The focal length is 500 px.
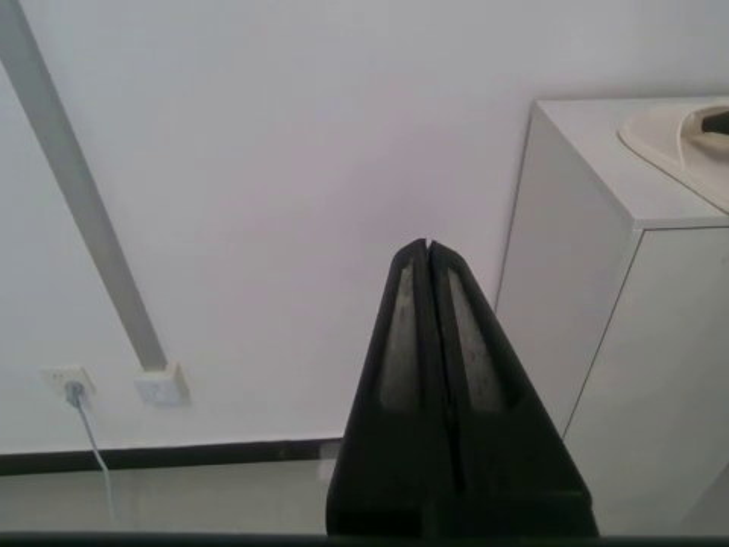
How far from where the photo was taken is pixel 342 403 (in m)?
1.034

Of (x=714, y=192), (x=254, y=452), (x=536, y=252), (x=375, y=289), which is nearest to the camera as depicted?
(x=714, y=192)

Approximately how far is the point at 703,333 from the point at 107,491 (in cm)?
117.2

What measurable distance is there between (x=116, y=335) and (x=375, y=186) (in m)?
0.529

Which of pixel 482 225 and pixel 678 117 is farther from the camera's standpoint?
pixel 482 225

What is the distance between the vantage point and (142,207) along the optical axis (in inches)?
28.75

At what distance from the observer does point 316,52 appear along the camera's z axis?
610 mm

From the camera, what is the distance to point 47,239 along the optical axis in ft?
2.498

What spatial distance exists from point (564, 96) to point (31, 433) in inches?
46.49

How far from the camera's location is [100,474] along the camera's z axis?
113.5 cm

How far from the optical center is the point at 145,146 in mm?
674

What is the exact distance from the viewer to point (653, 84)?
25.34 inches

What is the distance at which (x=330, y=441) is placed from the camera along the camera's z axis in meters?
1.105

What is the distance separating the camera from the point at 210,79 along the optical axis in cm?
62.4

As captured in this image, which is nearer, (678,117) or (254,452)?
(678,117)

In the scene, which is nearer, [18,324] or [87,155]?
[87,155]

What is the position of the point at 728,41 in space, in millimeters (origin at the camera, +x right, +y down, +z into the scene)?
(463, -295, 616)

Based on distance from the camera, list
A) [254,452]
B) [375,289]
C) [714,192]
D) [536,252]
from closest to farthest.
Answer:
[714,192] < [536,252] < [375,289] < [254,452]

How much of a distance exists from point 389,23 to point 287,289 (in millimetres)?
432

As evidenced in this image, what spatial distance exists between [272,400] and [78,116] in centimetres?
61.2

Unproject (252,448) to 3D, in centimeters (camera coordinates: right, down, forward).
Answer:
(-24.4, 38.7, 110.6)

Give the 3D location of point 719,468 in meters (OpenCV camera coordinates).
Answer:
(0.518, 0.285, 0.699)

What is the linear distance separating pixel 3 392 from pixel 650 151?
3.746 ft
